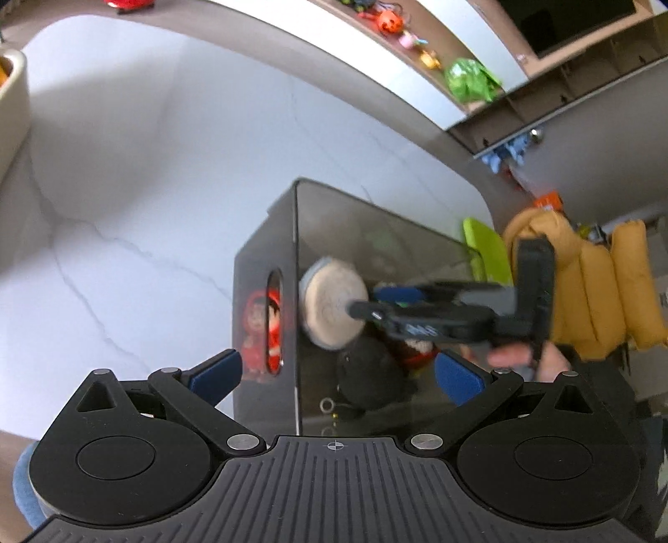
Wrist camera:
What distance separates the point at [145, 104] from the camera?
Approximately 30.1cm.

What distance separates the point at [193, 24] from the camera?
Approximately 88.1cm.

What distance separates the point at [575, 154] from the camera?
Approximately 208.2cm.

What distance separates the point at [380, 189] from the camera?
Approximately 55.3cm.

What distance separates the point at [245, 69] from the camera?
Approximately 43.5cm.

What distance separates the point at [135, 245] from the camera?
Approximately 26.8cm.

